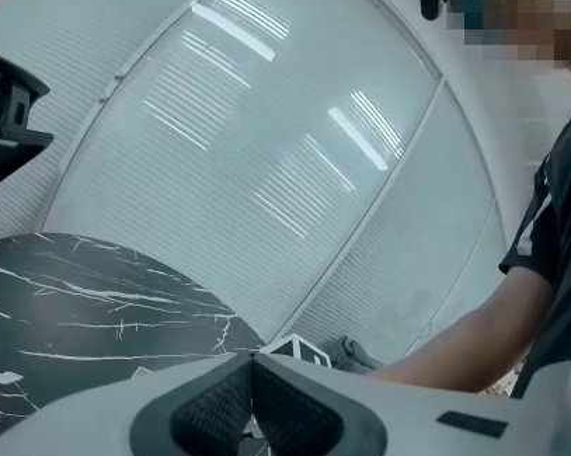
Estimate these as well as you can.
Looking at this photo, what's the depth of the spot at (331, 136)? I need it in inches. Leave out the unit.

33.0

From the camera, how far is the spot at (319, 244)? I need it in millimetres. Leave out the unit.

886

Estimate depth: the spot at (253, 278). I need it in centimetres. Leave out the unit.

80.2

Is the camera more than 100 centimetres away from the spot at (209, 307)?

No

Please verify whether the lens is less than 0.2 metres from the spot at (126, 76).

No

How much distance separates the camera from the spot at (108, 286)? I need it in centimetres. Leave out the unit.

35.5

